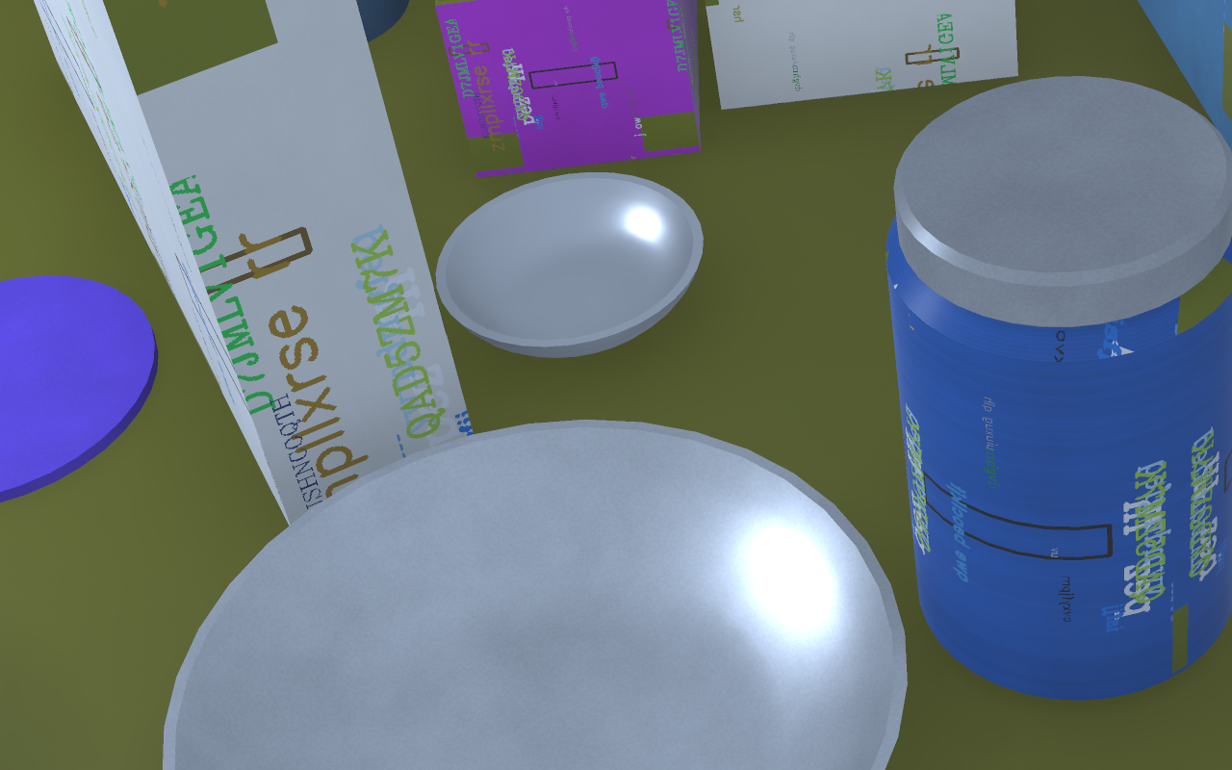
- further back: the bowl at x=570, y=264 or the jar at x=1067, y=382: the bowl
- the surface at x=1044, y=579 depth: 52.5 cm
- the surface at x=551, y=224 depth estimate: 71.5 cm
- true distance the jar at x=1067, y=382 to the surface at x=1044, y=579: 6.2 cm
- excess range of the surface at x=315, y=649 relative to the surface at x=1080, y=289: 12.2 cm
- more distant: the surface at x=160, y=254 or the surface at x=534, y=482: the surface at x=160, y=254
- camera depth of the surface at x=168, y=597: 63.3 cm
